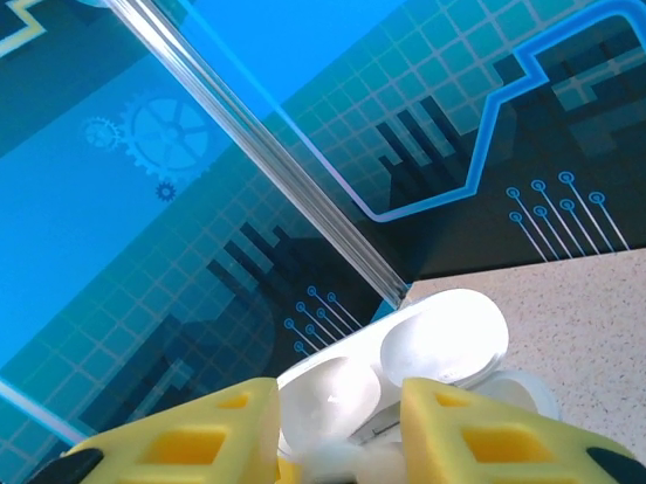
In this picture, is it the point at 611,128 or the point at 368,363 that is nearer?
the point at 368,363

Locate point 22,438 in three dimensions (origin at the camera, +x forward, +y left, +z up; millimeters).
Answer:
(566, 365, -240)

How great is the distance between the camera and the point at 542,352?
540 mm

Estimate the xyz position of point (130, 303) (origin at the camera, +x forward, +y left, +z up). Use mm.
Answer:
(659, 274, -87)

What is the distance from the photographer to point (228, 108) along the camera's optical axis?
772 millimetres

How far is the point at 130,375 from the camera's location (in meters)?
0.643

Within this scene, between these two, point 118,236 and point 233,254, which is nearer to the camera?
point 118,236

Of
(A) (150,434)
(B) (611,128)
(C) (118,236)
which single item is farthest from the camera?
(C) (118,236)

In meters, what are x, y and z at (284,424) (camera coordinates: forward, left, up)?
(0.103, 0.008, -0.041)

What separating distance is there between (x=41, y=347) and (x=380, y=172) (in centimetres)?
52.8

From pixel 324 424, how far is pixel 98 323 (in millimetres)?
616

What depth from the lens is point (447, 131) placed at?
0.593 metres

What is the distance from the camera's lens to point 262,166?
80.8 centimetres

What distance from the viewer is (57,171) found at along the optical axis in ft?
2.081

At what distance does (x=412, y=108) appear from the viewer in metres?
0.597

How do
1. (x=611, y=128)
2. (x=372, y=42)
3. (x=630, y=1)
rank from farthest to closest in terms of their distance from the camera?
1. (x=372, y=42)
2. (x=611, y=128)
3. (x=630, y=1)

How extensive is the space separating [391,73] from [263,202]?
33.2cm

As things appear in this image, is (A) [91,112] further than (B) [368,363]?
Yes

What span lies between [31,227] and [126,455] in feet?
2.137

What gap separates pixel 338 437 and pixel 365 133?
2.015 ft

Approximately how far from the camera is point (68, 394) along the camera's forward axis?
599 mm

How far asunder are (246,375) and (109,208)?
12.92 inches

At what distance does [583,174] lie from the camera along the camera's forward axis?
0.527 metres
